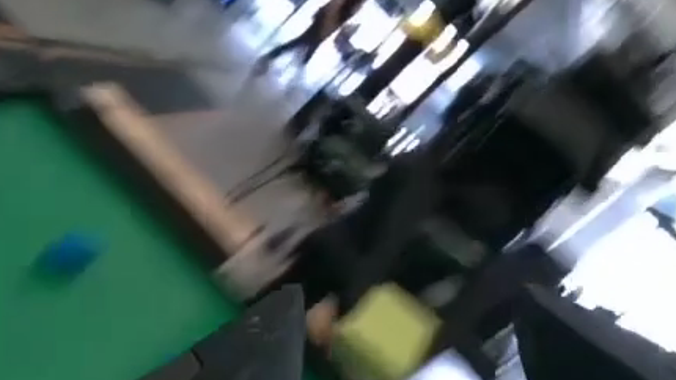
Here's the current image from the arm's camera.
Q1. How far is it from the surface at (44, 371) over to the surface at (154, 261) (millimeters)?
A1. 188

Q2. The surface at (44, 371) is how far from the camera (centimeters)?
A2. 35.5

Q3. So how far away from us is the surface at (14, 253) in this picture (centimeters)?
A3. 41.1

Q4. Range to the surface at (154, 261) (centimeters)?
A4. 53.4

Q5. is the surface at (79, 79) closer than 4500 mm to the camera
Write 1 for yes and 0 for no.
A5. 1

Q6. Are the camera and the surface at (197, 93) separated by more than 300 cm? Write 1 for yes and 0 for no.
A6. 1

